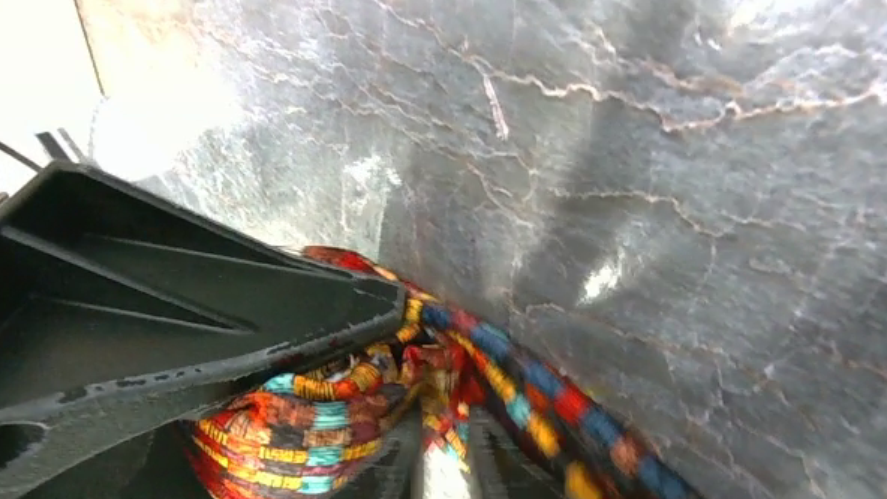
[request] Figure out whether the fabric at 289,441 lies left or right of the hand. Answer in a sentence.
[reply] Relative to the gripper, the fabric at 289,441 is on the left.
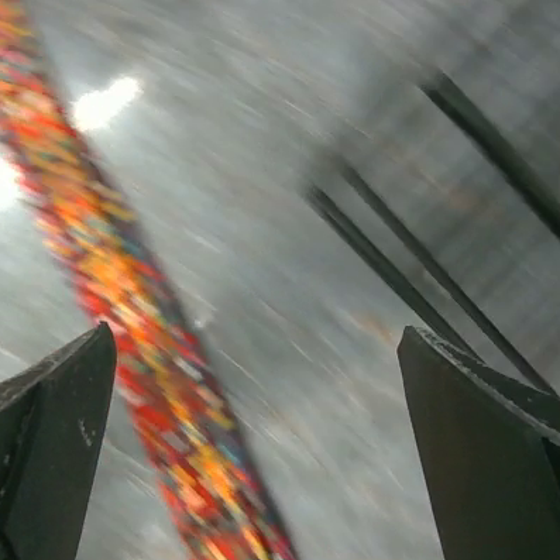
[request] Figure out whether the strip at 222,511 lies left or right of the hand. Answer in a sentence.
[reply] Relative to the gripper, the strip at 222,511 is on the left.
